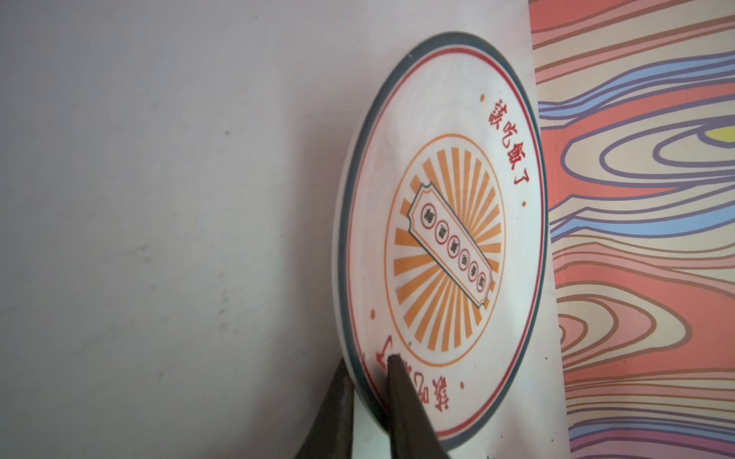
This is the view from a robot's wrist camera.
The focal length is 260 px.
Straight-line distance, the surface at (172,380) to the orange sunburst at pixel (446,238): 0.11 m.
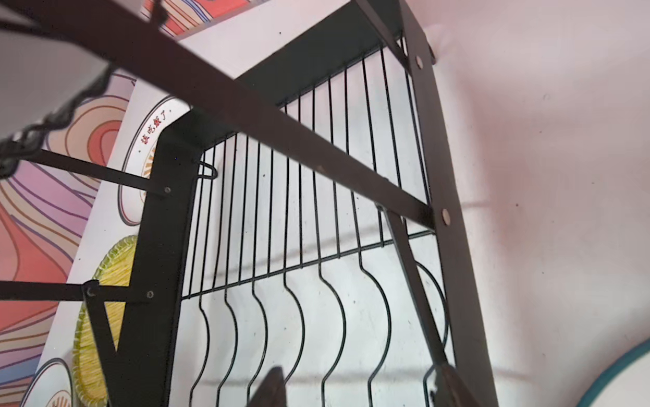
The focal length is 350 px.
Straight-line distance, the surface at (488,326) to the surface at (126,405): 0.28 m.
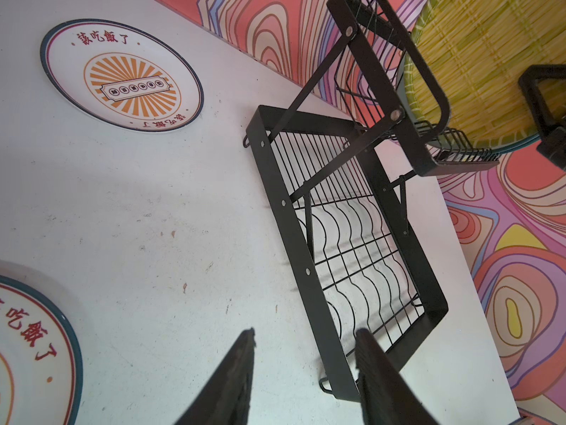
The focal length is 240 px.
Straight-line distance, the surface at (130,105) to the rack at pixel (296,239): 0.29 m.
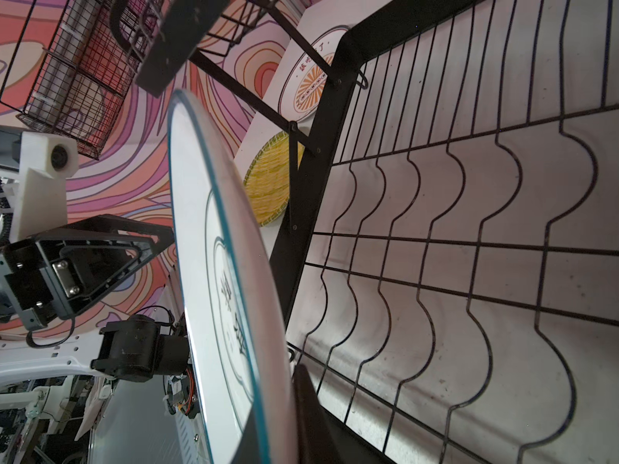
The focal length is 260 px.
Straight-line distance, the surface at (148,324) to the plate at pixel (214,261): 0.36 m.
